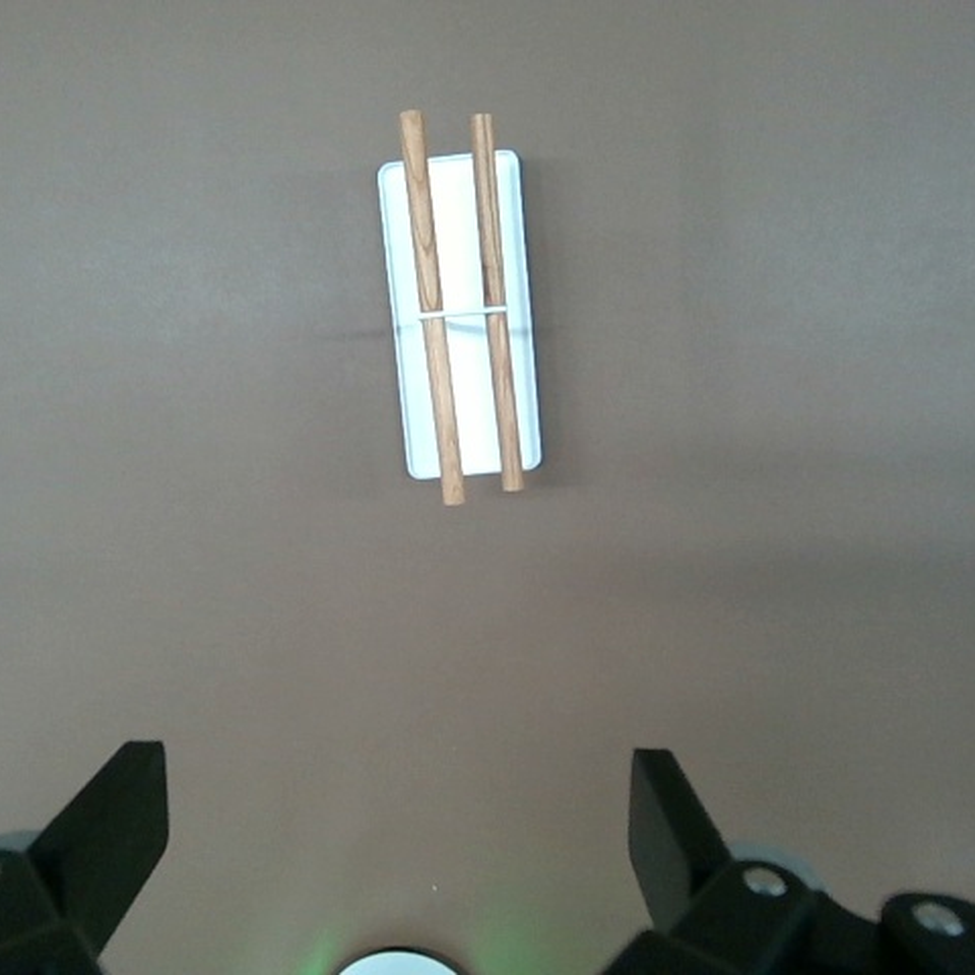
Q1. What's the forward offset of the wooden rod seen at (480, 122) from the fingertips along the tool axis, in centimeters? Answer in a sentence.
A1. Along the gripper's pointing direction, the wooden rod seen at (480, 122) lies ahead of the fingertips by 35.1 cm.

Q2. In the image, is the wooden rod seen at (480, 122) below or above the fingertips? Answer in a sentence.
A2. In the image, the wooden rod seen at (480, 122) is above the fingertips.

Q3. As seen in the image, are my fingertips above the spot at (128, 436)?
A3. No.

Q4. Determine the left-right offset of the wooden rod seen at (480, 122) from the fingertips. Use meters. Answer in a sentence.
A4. The side offset from the fingertips to the wooden rod seen at (480, 122) works out to 0.029 m to the right.

